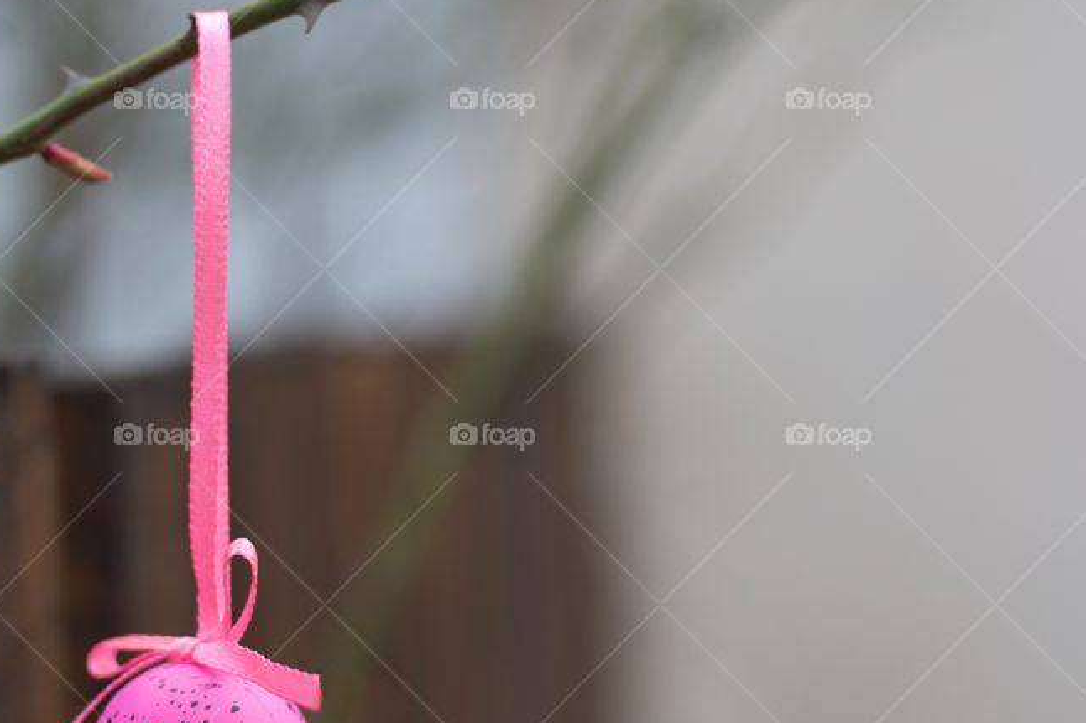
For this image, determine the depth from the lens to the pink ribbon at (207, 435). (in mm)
Roughly 313 mm from the viewpoint.
